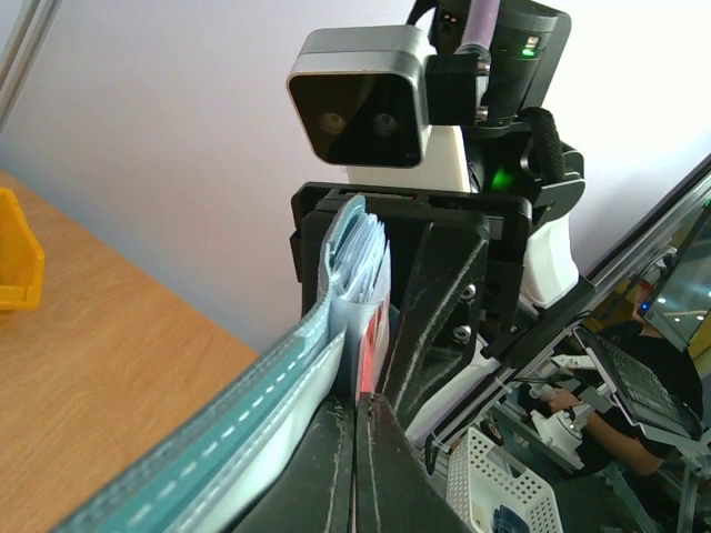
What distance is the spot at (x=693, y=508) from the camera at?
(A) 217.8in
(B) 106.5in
(B) 106.5in
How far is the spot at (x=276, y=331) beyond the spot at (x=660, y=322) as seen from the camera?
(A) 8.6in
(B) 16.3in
(A) 8.6in
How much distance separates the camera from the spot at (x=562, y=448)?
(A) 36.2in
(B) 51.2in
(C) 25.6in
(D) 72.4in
(B) 51.2in
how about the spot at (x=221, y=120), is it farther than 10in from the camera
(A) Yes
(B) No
(A) Yes
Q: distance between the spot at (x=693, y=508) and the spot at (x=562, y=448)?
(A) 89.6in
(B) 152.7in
(A) 89.6in
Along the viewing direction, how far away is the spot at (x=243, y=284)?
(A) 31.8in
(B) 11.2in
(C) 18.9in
(A) 31.8in
